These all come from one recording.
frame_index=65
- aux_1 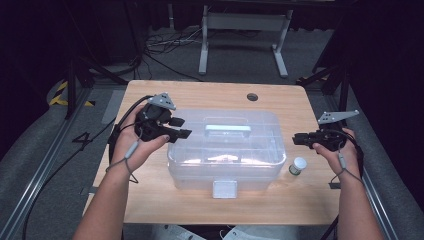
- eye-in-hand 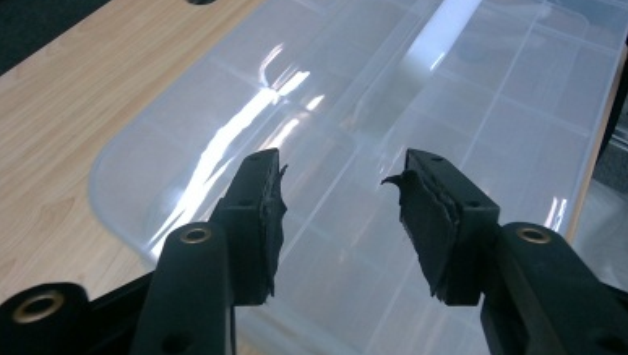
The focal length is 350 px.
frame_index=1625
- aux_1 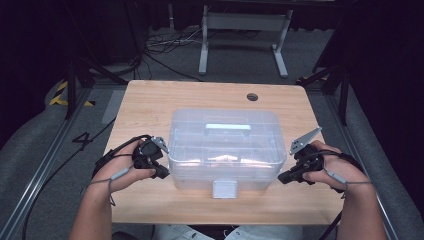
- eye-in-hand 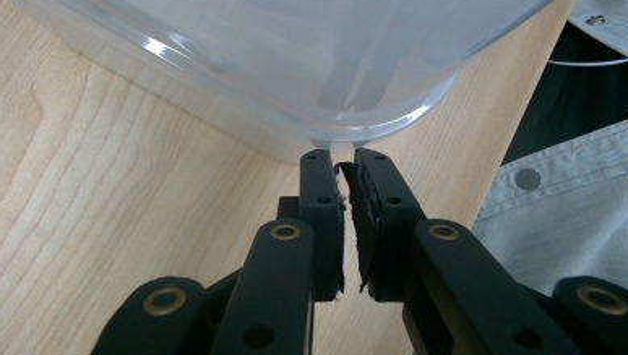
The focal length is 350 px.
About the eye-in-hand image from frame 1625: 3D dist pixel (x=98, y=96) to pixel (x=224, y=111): 0.067 metres
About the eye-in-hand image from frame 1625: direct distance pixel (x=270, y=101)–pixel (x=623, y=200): 0.209 metres
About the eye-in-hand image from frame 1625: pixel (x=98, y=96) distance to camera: 0.190 metres
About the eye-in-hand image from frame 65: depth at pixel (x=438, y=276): 0.083 metres
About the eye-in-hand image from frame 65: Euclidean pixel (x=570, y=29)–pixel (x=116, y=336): 0.587 metres
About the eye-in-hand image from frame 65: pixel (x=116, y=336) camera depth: 0.063 metres
